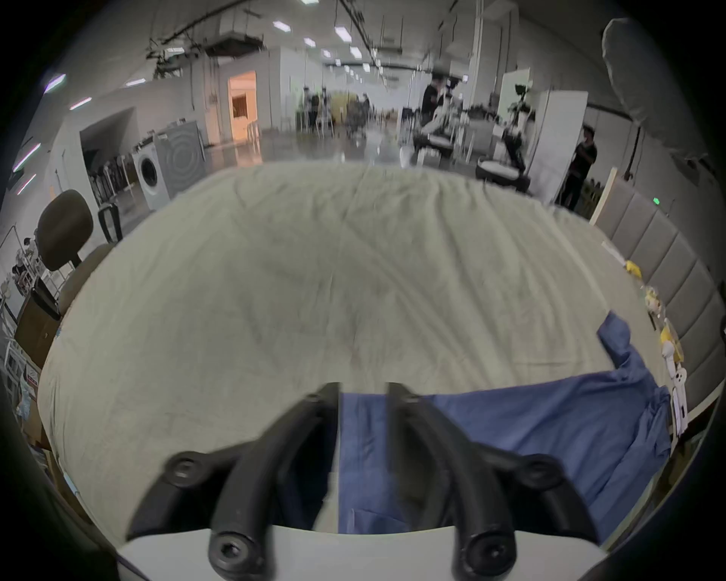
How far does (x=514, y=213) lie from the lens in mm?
523

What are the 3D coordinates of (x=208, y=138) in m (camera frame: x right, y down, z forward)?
(-4.653, -4.598, 4.261)

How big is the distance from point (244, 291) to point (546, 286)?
490mm

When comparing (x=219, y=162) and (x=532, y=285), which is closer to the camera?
(x=532, y=285)

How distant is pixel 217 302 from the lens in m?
0.24

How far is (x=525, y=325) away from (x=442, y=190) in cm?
47.0

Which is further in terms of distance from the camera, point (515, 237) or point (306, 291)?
point (515, 237)

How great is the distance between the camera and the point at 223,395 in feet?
0.54

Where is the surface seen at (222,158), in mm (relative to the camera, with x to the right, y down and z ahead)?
(-2956, -2790, 3327)

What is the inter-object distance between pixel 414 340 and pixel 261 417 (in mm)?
170

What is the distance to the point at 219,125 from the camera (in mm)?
4277

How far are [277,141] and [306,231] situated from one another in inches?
213.78

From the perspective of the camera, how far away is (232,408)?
0.518 ft

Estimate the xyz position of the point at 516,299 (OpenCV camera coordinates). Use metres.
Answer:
(0.232, 0.012, 0.273)

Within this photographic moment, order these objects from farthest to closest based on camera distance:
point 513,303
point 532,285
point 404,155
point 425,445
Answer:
point 404,155, point 532,285, point 513,303, point 425,445

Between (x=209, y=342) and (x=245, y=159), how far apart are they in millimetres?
4255

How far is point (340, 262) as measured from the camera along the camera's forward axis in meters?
0.30

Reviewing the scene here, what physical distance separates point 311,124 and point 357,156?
3.07 meters

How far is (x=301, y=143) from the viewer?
12.180ft

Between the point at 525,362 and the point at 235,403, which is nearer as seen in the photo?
the point at 235,403

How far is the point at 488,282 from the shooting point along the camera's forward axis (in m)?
0.29

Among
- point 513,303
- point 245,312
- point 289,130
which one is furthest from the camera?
point 289,130

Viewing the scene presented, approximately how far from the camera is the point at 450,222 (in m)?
0.41
